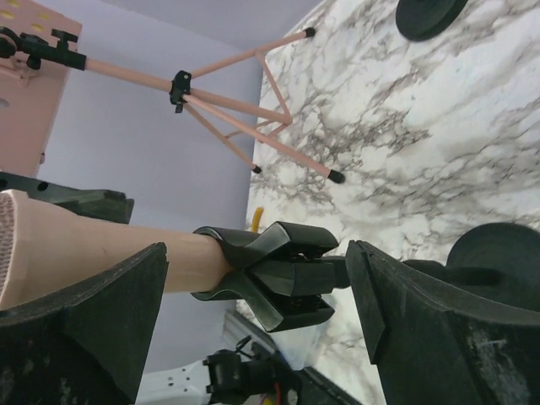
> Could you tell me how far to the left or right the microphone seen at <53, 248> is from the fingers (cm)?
I'd say 8.0 cm left.
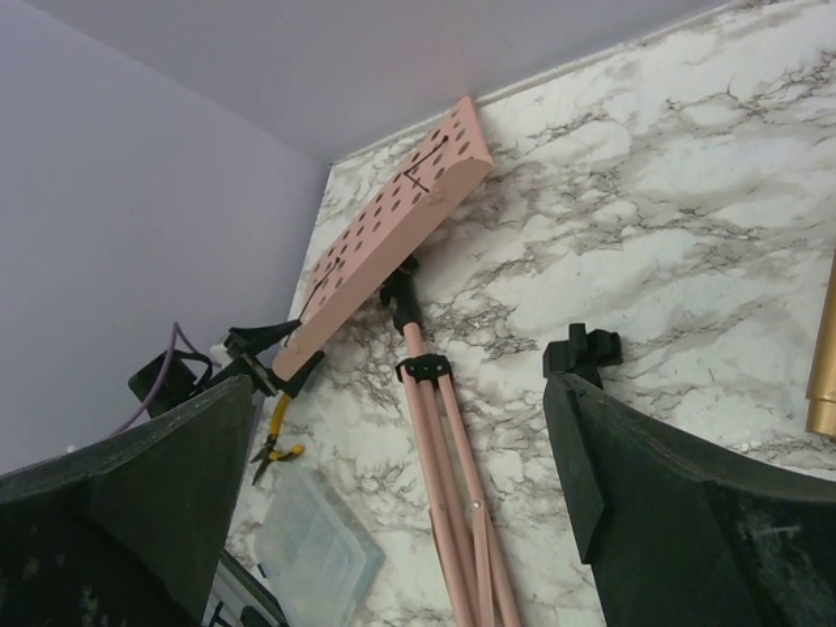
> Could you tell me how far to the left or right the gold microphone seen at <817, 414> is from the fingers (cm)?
I'd say 24.8 cm right.
